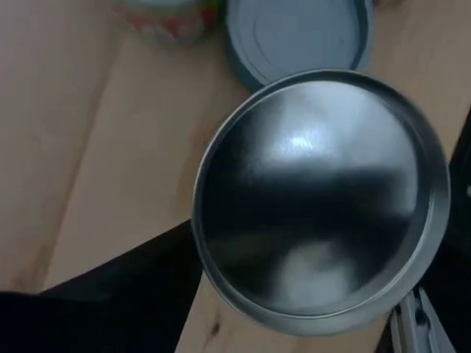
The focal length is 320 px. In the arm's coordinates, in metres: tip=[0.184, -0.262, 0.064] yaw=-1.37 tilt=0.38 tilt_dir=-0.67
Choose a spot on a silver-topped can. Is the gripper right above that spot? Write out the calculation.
Silver-topped can: at (321, 196)
Spot straight below the gripper: (313, 234)
Gap right in the picture ≈ -0.008 m, ignoring height (the point only appears right of the landing spot because of the viewpoint)
Gap up in the picture ≈ 0.018 m
Picture right, in the arm's axes = (cos(yaw), sin(yaw)) = (cos(-1.37), sin(-1.37)) = (0.199, -0.980)
Picture up, in the arm's axes = (-sin(yaw), cos(yaw)) = (0.980, 0.199)
Move = gap right × picture right + gap up × picture up = -0.008 × (0.199, -0.980) + 0.018 × (0.980, 0.199) = (0.016, 0.011) m
Goal = tip + move = (0.184, -0.262) + (0.016, 0.011) = (0.200, -0.251) m
Length of the move = √(0.016² + 0.011²) = 0.019 m
Lined up (within 0.02 m)? 0.019 < 0.02, so yes
